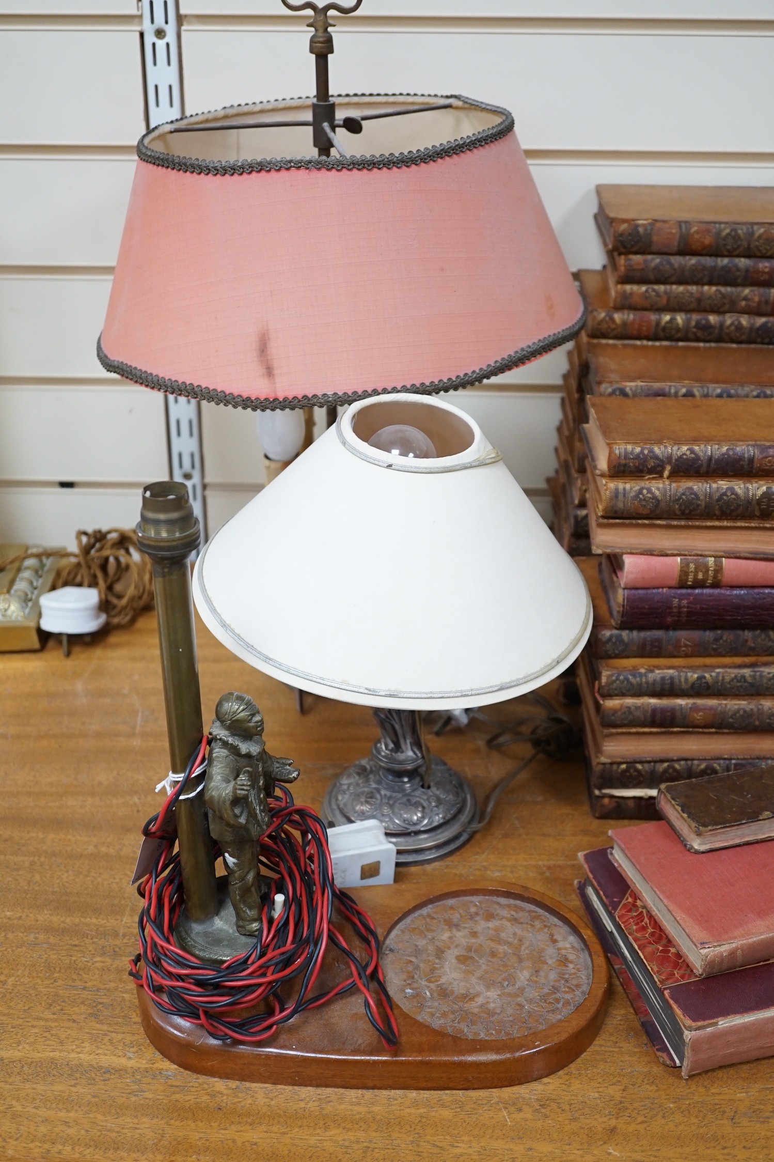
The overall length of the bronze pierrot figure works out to 144 millimetres.
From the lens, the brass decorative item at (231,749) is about 977 millimetres away.
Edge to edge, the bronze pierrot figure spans 57 millimetres.
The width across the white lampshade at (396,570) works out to 238 millimetres.
